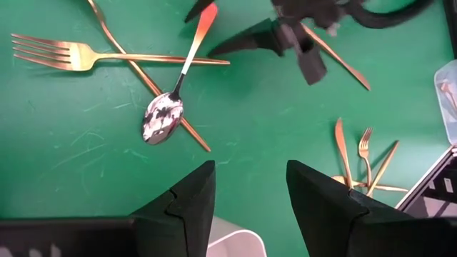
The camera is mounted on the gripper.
In gripper-forward terms, how far away is the spoon located at (166,110) from the tips?
[1] 5 inches
[2] 20 inches
[3] 2 inches
[4] 10 inches
-> 1
Is the spoon located at (166,110) on the left or right of the gripper as seen in the photo?
[1] right
[2] left
-> 2
Approach-axis distance from fingertips to the gold fork located at (68,56), please.
[1] 4 inches
[2] 9 inches
-> 1
How much should the claw move across and up or down to aim at the gold fork located at (68,56)?
[1] 6 inches to the right, 2 inches up
[2] 6 inches to the left, 2 inches down
[3] 6 inches to the right, 2 inches down
[4] 6 inches to the left, 2 inches up
-> 4
